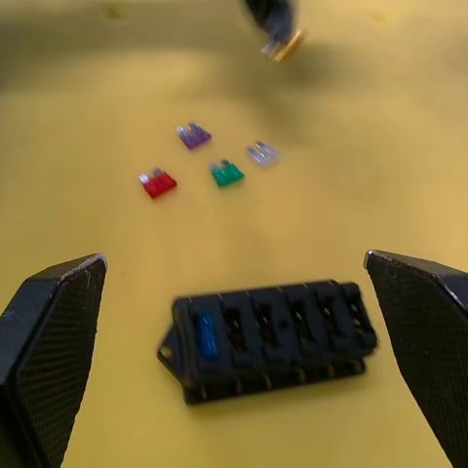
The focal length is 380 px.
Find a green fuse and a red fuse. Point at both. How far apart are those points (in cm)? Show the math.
Green fuse: pixel (227, 175), depth ≈ 24.5 cm
Red fuse: pixel (160, 182), depth ≈ 23.3 cm
Difference in the image plane ≈ 4.3 cm
Depth difference = 24.5 - 23.3 = 1.2 cm
Straight-line distance = sqrt(difference in the image plane^2 + depth difference^2) = sqrt(4.3^2 + 1.2^2) = 4.5 cm
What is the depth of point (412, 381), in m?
0.083
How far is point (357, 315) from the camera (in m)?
0.184
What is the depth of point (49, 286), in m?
0.073
